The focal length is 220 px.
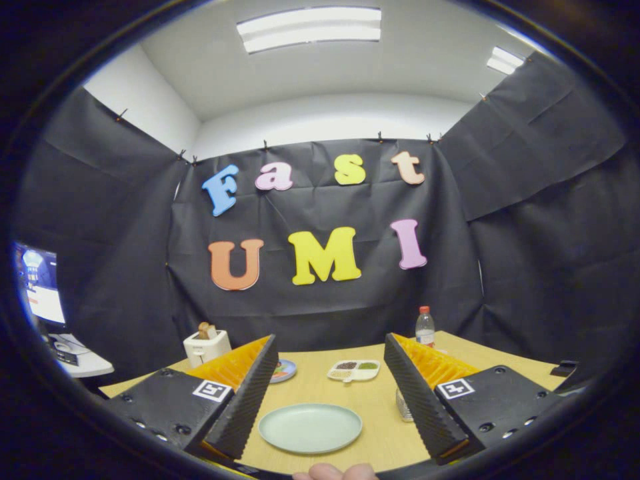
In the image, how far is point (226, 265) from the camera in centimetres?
109.1

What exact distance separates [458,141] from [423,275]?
98.1 cm

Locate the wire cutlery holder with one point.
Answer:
(403,405)

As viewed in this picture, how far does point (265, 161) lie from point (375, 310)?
47.26 inches

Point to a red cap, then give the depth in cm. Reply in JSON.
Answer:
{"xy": [425, 310], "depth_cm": 58.1}

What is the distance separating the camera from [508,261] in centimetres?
76.7

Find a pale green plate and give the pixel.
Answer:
[310,427]

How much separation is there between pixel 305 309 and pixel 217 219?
30.43 inches

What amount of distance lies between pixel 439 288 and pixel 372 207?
2.127 feet

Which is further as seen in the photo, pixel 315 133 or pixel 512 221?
pixel 315 133

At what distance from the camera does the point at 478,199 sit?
948 mm

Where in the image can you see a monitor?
(40, 283)

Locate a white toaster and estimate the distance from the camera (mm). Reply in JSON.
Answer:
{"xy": [207, 346], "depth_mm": 510}

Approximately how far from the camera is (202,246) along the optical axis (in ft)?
3.654

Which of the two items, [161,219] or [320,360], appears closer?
[320,360]

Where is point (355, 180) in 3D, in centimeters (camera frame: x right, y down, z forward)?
(20.6, -40.6, 121.7)

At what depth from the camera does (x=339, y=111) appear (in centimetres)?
150.5

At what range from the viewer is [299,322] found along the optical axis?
100.0 centimetres

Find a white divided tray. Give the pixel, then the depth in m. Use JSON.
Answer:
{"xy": [355, 371], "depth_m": 0.563}

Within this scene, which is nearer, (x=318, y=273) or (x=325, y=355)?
(x=325, y=355)

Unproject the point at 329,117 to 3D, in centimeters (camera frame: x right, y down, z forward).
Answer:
(5.7, -115.0, 148.7)

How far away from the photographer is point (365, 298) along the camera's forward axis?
103.7 centimetres

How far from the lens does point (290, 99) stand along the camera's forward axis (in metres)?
1.646
